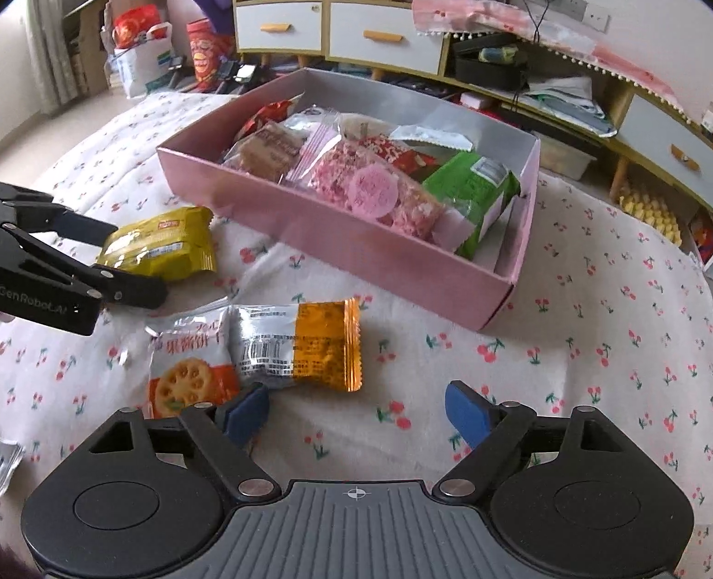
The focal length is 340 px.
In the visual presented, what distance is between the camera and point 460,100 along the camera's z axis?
0.874 m

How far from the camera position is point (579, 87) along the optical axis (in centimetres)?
67.7

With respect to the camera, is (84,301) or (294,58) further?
(294,58)

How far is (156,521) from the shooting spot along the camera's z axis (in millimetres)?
40

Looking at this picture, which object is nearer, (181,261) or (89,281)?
(89,281)

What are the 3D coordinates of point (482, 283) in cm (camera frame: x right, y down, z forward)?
(5.8, -0.3, 15.1)

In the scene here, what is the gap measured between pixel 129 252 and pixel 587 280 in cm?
30.3

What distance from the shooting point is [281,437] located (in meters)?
0.138

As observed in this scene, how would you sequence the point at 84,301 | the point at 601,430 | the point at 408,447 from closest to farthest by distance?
the point at 601,430
the point at 84,301
the point at 408,447

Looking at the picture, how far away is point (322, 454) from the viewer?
5.32 inches

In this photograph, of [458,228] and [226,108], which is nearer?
[458,228]

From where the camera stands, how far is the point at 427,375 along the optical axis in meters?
0.161

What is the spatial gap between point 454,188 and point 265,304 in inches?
4.87

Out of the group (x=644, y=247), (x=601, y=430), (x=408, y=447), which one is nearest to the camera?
(x=601, y=430)

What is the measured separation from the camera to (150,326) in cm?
16.4

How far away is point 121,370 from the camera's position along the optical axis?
0.479ft

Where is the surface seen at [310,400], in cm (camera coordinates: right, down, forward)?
(-2.1, 5.1, 15.0)

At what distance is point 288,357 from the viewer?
15.1cm

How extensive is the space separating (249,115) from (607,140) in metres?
0.923

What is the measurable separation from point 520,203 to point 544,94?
0.784 m

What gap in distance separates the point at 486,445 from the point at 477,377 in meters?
0.099

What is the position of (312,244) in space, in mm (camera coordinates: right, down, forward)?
(-25, -26, 193)

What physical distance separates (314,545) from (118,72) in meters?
2.090
